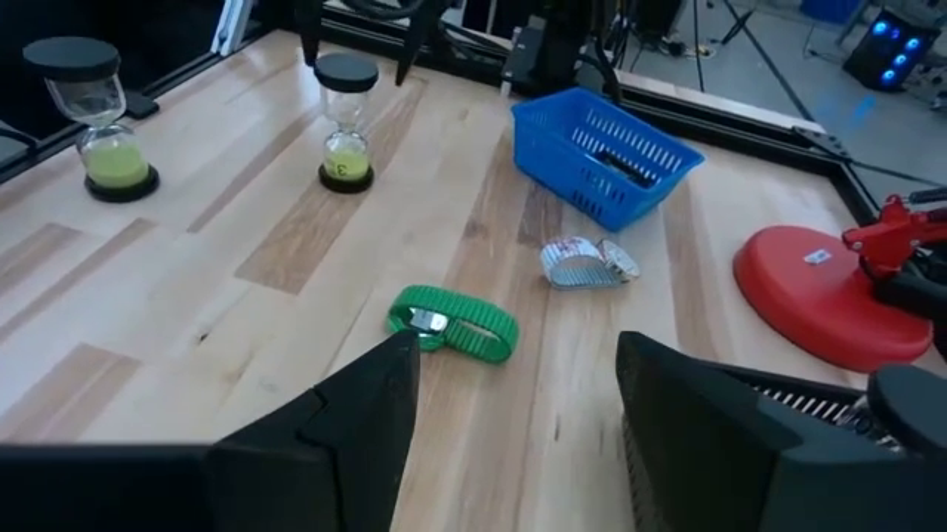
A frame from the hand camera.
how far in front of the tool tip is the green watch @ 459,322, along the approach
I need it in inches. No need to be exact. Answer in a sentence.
Counting only the direction the gripper points, the green watch @ 459,322 is ahead of the jaw tips by 7 inches.

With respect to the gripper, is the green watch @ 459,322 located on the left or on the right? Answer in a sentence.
Horizontally, the green watch @ 459,322 is offset from the gripper to the left.

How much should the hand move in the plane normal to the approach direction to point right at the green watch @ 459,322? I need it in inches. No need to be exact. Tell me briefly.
Go 1 inch to the left and 3 inches down.

